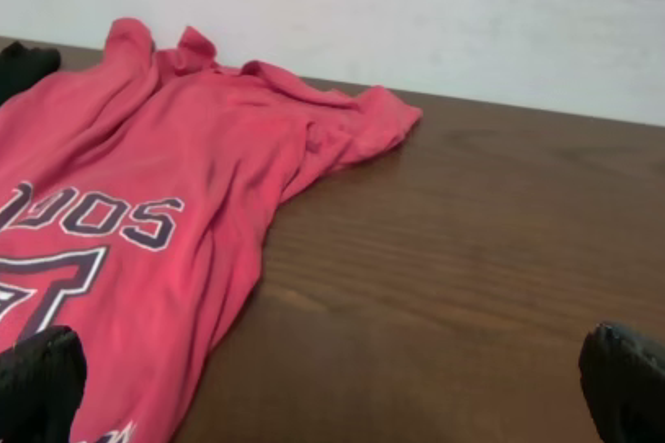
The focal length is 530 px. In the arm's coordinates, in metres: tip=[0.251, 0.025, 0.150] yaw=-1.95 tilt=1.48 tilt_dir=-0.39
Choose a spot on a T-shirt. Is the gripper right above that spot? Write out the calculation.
T-shirt: at (120, 229)
Going straight down, the gripper lands: below the image
Gap right in the image ≈ -0.114 m
Gap up in the image ≈ 0.184 m
Image right, in the arm's axes = (cos(yaw), sin(yaw)) = (cos(-1.95), sin(-1.95)) = (-0.370, -0.929)
Image up, in the arm's axes = (-sin(yaw), cos(yaw)) = (0.929, -0.370)
Move = gap right * image right + gap up * image up = -0.114 * (-0.370, -0.929) + 0.184 * (0.929, -0.370) = (0.213, 0.038) m
Target = tip + move = (0.251, 0.025) + (0.213, 0.038) = (0.464, 0.063) m
Distance to move = sqrt(0.213^2 + 0.038^2) = 0.216 m
Lined up (within 0.02 m)? 0.216 >= 0.02, so no
